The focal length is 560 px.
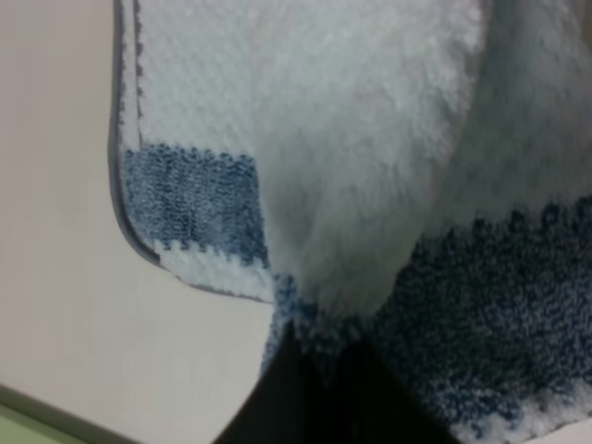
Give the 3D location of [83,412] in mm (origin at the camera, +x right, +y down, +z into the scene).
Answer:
(-119, 108, 321)

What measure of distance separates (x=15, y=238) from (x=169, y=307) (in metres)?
0.106

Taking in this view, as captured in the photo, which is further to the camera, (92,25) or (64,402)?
(64,402)

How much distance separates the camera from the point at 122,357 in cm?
29.8

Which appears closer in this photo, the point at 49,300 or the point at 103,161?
the point at 103,161

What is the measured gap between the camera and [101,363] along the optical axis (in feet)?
1.004

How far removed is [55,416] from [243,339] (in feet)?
0.485

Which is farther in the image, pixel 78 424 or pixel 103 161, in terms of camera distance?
pixel 78 424

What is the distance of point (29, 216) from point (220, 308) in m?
0.124

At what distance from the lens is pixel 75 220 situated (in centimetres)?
29.2

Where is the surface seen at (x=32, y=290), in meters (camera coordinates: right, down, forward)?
(-0.146, 0.039, 0.318)

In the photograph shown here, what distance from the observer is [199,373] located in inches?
10.93

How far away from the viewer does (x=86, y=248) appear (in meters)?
0.293

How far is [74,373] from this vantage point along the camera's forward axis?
0.317 m

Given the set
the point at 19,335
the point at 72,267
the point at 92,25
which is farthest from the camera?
the point at 19,335

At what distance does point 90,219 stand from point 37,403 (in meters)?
0.129

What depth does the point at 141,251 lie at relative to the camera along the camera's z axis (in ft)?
0.890

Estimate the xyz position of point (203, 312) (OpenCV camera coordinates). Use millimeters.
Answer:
(-43, 44, 268)

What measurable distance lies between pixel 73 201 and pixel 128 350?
8.2 cm

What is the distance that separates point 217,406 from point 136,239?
9.1 cm

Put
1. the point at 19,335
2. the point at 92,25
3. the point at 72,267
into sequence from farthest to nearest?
the point at 19,335 > the point at 72,267 > the point at 92,25

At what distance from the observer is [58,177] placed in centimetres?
29.0

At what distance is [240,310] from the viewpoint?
10.17 inches
